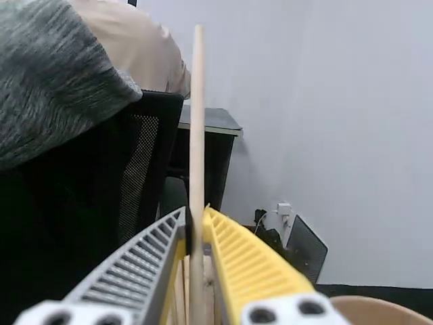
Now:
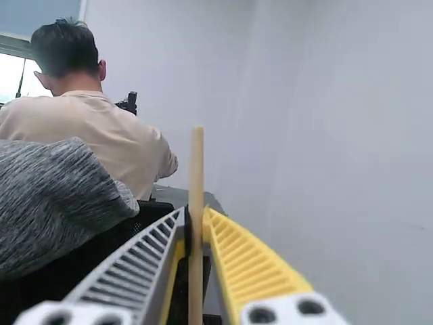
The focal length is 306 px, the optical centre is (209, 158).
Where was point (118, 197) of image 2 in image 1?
[111, 69]
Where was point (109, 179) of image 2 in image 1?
[96, 43]
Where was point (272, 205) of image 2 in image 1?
[289, 115]
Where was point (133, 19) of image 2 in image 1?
out of view
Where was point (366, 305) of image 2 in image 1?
[386, 207]
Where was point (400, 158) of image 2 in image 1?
out of view
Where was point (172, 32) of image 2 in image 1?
out of view
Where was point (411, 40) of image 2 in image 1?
out of view
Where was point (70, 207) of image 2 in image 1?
[54, 82]
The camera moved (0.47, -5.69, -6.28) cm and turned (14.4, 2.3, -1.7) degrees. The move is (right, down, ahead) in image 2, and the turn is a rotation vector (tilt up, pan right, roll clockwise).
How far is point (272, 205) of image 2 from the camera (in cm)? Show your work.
Same point in image 1: (289, 115)
Lens distortion: small
With the camera's turn undone = (289, 115) rotated by (-14.4, -2.3, 1.7) degrees = (276, 195)
Disparity in y = 195 - 205 = -10 px
Pixels from centre = 195 - 158 = 37 px
Depth = (focal length * move down - pixels from centre * move ahead) / disparity = (306 * (-5.69) - 37 * (-6.28)) / (-10) = (-1741.14 - (-232.36)) / (-10) = -1508.78 / (-10) = 150.9 cm
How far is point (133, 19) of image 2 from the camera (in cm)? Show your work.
Same point in image 1: out of view, so can't triangulate
Depth ~ 175.7 cm
